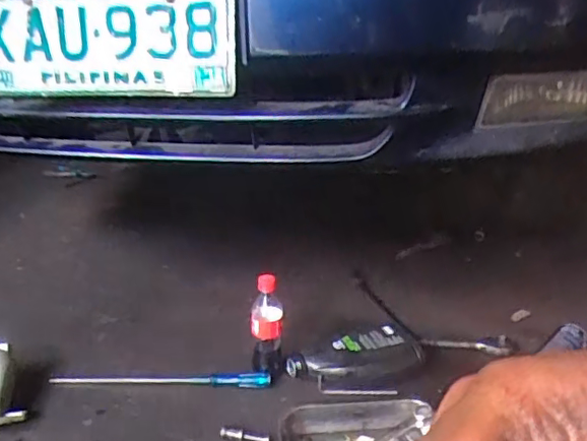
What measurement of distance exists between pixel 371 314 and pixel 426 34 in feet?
1.907

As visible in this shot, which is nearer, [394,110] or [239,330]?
[394,110]

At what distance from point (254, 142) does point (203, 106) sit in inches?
3.51

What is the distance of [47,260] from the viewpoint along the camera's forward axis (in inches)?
61.21

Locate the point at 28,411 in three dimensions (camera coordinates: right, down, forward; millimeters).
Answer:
(-435, 313, 961)

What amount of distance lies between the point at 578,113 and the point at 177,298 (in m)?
0.882

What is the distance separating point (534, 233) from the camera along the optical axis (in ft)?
5.409

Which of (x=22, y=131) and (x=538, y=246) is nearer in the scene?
(x=22, y=131)

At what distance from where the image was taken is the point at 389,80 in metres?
0.969

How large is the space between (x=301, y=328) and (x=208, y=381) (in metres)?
0.269

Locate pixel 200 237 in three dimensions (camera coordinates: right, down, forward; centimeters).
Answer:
(-26.9, 4.9, 169.2)

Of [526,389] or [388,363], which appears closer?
[526,389]

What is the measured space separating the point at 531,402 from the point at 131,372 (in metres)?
1.032

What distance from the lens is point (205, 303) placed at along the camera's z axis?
130.9cm

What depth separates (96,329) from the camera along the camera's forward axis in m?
1.230

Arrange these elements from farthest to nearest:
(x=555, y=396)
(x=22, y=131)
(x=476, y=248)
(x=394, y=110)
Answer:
(x=476, y=248), (x=22, y=131), (x=394, y=110), (x=555, y=396)

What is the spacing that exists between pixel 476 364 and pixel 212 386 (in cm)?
48.9

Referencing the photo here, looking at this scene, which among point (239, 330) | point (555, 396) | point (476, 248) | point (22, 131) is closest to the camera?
point (555, 396)

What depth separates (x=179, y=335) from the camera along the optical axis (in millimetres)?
1199

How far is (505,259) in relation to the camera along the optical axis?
162.1 centimetres

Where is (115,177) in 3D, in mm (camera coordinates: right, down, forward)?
(-474, -115, 1555)

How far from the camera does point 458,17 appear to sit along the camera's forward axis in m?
1.003

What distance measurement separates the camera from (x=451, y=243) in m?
1.519
